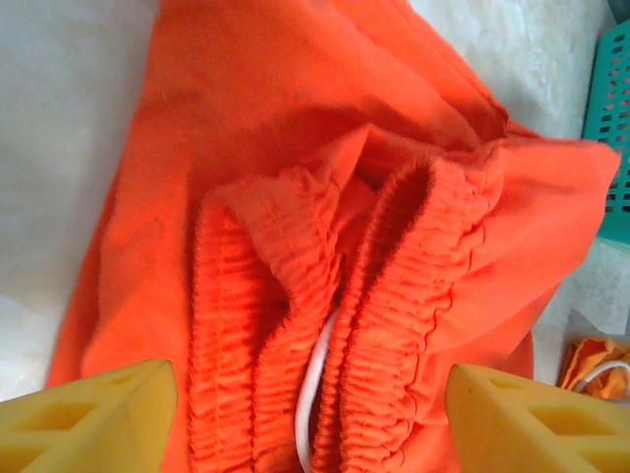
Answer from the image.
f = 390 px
- how much further does the gripper need to advance to be level with the basket at [606, 120]
I need it in cm. Round it.
= 29
- Left or right: which way must the jaws travel to line up with the basket at [606, 120]?
= right
- How far above or below the gripper's pointing line is the cloth at [320, 162] in the wrist camera image? I need it in cm. Round it. Count down as positive.
= -4
- How much more forward travel do the fingers need to be level with the cloth at [320, 162]? I need it in cm. Round it.
= 7
